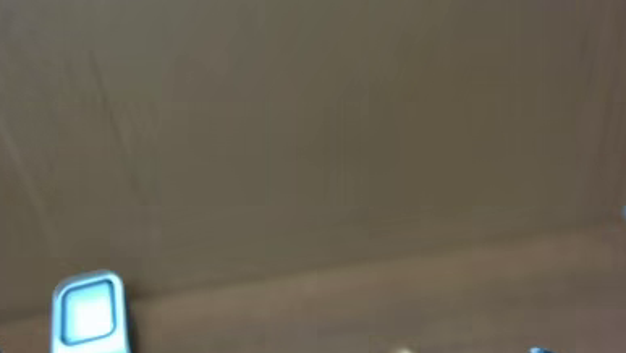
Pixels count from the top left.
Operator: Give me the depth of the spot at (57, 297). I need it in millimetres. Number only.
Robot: 645
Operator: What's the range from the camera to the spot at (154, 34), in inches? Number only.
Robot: 22.7
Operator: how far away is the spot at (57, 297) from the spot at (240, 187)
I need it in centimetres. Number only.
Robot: 27.6
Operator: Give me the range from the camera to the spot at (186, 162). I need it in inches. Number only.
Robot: 26.0
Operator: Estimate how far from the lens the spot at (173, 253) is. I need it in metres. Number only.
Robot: 0.728
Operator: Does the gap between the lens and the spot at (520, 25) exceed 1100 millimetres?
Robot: No
